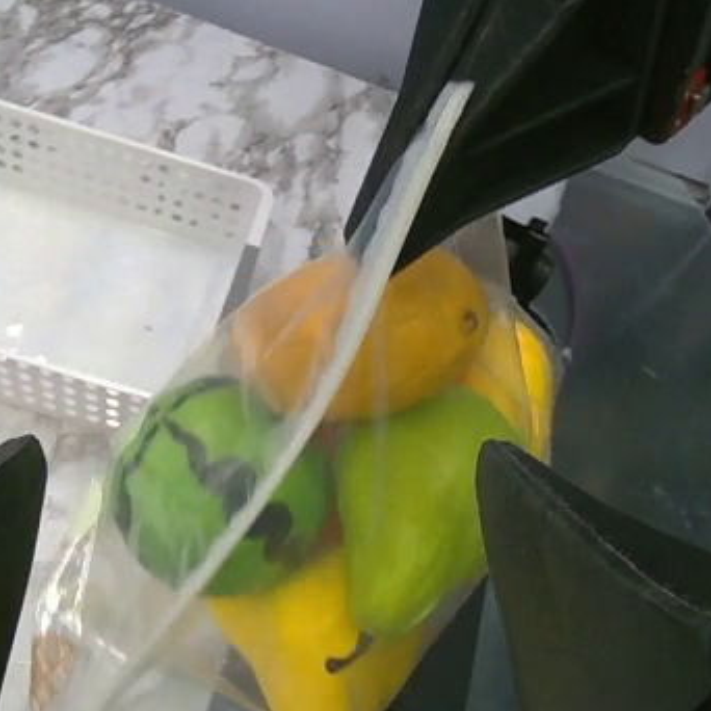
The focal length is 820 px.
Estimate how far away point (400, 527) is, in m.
0.241
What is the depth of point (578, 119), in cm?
21.6
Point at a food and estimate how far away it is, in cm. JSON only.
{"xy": [327, 678], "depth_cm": 25.8}
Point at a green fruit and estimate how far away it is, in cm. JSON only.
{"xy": [406, 464], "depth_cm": 24.5}
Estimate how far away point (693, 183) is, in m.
0.845
